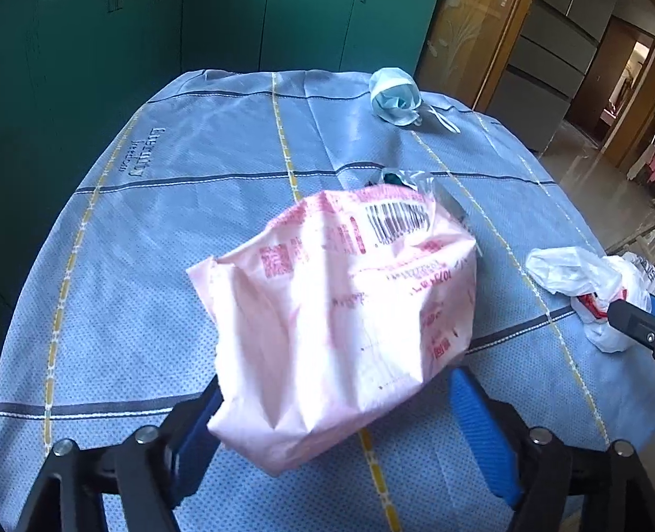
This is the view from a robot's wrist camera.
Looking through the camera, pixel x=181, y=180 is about 22.0 cm away.
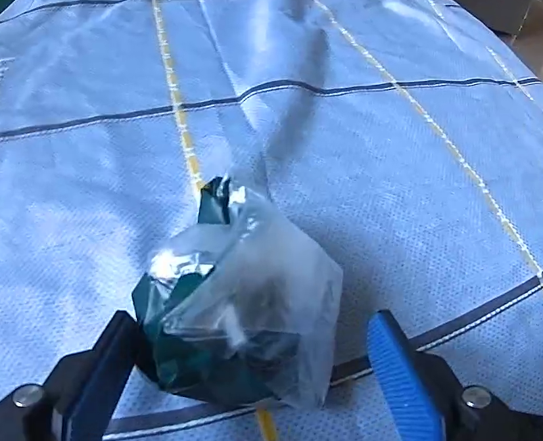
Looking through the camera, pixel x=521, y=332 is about 15.7 cm away.
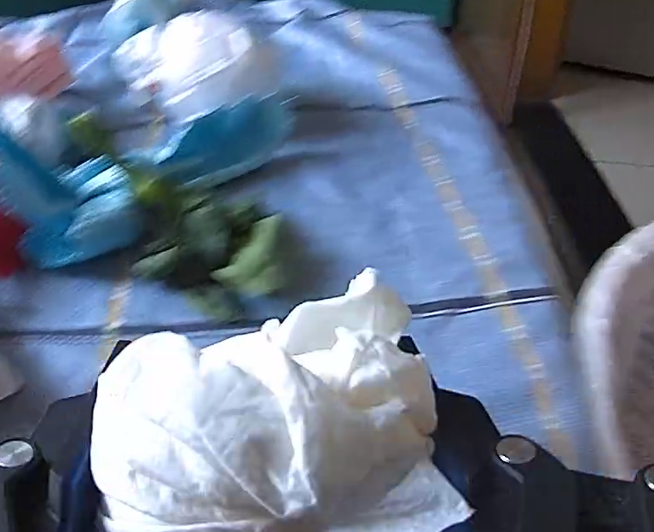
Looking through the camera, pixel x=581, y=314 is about 22.1 cm away.
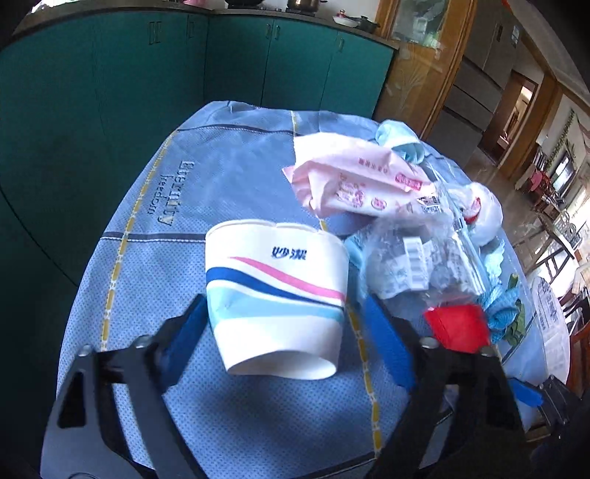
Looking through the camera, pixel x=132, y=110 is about 56.4 cm away.
